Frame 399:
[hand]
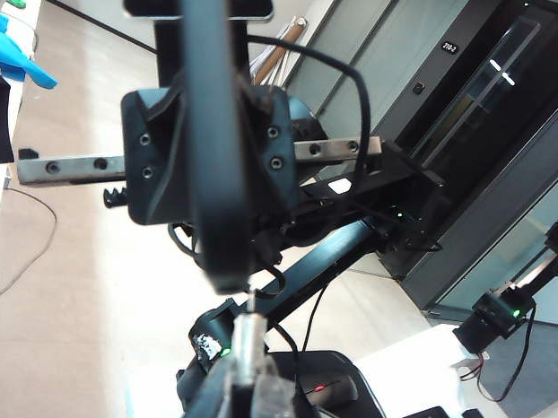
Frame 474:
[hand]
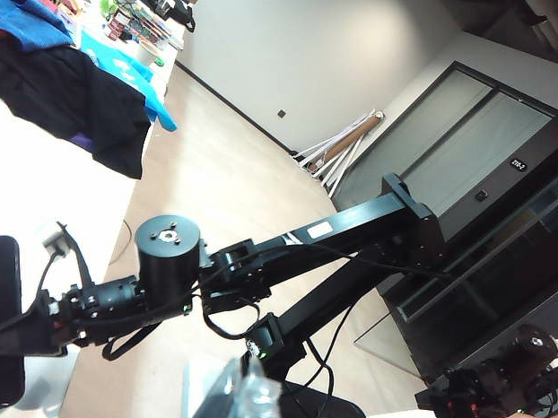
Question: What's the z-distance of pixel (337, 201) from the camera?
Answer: approximately 16.5 ft

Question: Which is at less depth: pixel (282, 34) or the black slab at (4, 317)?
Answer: the black slab at (4, 317)

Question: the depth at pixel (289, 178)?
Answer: approximately 15.3 ft

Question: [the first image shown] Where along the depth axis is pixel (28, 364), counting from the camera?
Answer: approximately 4.0 ft

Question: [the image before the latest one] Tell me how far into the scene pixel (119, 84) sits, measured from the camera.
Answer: approximately 11.2 ft

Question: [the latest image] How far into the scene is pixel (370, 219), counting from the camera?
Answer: approximately 1.6 ft

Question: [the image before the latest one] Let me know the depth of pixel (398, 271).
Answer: approximately 10.7 ft

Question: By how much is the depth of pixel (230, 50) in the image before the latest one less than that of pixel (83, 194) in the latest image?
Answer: 2.2 ft

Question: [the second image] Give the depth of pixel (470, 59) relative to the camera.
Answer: approximately 14.7 ft

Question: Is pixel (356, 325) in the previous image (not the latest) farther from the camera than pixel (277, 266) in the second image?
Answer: yes

